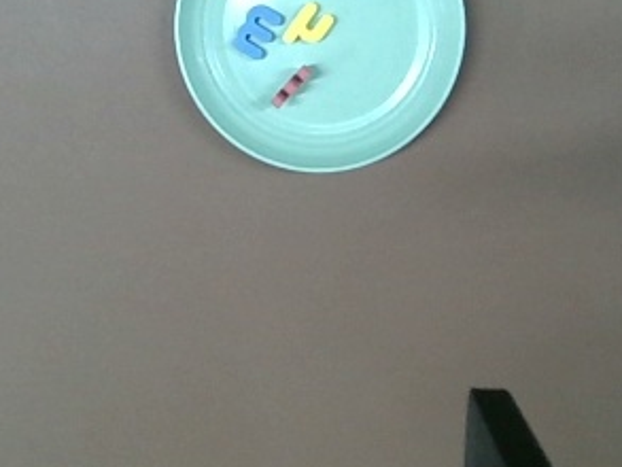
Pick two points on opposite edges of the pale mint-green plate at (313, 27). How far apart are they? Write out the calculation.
Physical size ≈ 20.0 cm
Edge pixels: (175, 27), (465, 27)
Size in the image = 465 - 175 = 290 px
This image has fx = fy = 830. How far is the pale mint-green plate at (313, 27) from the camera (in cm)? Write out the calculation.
Distance from the camera = focal length * physical size / size in the image = 830 * 20.0 / 290 = 57.2 cm
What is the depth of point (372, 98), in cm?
58.6
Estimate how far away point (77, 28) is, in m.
0.61
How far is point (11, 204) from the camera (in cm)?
63.4
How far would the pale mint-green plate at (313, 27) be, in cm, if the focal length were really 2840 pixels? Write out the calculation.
Distance from the camera = focal length * physical size / size in the image = 2840 * 20.0 / 290 = 195.9 cm
